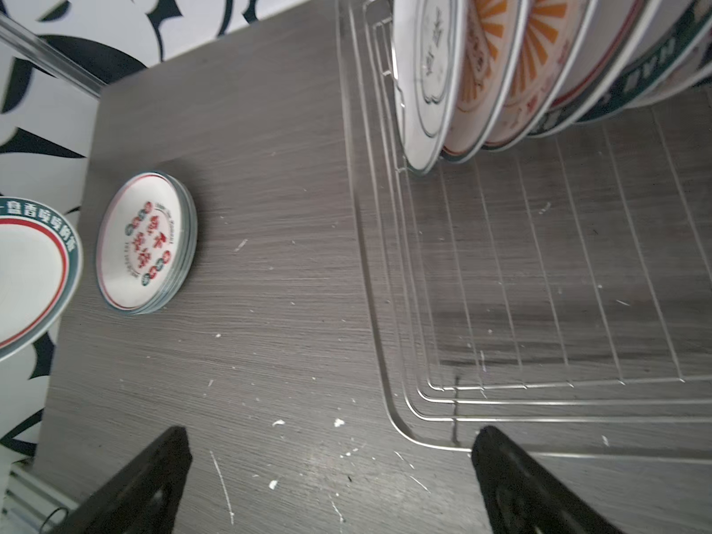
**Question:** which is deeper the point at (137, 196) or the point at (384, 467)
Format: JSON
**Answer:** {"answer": "point at (137, 196)"}

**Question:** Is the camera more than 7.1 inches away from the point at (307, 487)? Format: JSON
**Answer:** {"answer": true}

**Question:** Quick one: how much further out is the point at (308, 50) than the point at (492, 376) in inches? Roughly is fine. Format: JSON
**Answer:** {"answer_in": 5}

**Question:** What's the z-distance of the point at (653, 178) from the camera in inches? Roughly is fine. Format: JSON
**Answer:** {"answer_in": 10}

